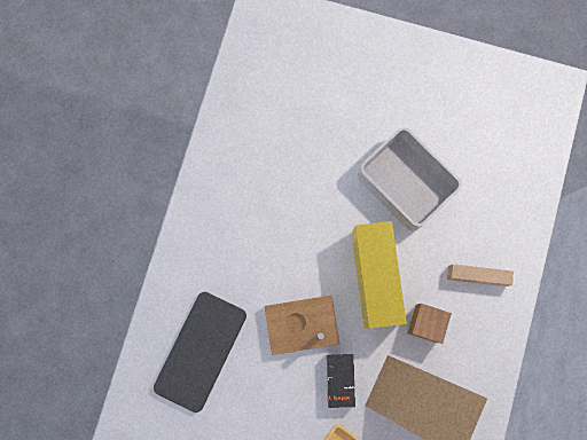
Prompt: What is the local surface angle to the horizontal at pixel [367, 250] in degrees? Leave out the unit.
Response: 0

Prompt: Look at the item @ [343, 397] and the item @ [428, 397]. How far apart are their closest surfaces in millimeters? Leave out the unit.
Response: 14

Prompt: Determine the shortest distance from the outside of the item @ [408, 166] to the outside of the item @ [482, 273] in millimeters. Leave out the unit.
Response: 62

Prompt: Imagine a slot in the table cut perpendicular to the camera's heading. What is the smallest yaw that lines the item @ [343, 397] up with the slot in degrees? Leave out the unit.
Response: 89

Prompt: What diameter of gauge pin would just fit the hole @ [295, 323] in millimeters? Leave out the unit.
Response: 26

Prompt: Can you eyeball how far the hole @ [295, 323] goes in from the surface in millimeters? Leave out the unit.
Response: 6

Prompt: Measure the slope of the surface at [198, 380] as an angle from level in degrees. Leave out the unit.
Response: 0

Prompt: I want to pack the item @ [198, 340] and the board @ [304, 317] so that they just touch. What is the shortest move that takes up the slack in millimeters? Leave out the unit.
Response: 25

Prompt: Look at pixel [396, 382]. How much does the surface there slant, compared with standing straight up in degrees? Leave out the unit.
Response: 31

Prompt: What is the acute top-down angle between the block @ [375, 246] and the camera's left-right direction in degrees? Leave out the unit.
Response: 83

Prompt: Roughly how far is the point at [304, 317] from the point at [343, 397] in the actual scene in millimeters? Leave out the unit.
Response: 111

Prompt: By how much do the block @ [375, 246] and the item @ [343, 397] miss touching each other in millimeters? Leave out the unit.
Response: 36

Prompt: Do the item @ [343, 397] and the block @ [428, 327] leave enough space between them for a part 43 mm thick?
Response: Yes

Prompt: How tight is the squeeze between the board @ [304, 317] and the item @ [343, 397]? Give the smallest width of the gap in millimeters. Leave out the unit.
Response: 11

